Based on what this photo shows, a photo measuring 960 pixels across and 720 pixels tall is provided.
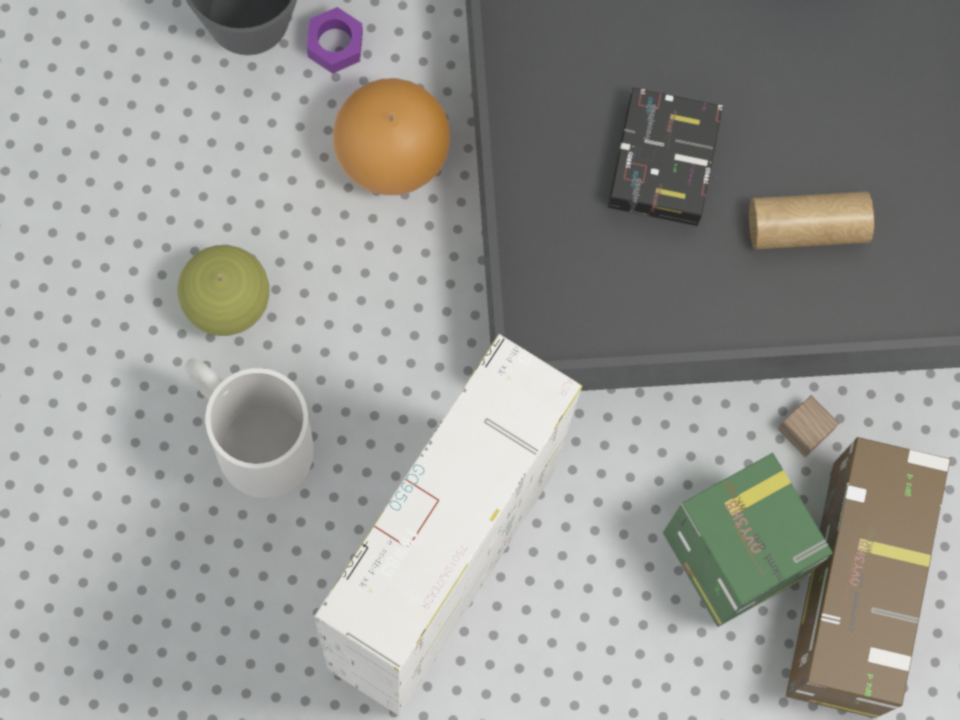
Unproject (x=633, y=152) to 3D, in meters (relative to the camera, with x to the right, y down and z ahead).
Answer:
(0.109, -0.147, 1.789)

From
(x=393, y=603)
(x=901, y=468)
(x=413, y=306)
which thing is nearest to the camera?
(x=393, y=603)

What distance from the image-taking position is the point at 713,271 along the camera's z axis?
1801 millimetres

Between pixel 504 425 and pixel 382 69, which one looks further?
pixel 382 69

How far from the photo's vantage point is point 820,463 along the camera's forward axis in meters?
1.775

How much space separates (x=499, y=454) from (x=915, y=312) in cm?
45.5

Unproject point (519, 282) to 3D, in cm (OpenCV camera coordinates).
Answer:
(2.8, -5.5, 179.4)

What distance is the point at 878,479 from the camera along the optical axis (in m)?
1.675

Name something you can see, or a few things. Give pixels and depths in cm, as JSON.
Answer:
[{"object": "nut", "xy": [330, 23], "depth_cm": 182.3}]

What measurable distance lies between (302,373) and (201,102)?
8.43 inches

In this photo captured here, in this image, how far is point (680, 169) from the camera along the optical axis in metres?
1.788

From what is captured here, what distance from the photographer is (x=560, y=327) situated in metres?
1.788

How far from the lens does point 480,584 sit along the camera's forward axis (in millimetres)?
1717

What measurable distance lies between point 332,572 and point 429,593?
308mm

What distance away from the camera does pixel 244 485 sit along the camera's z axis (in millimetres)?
1722

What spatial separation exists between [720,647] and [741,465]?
0.424 ft

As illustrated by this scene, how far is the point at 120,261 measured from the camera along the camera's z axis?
1.792 m
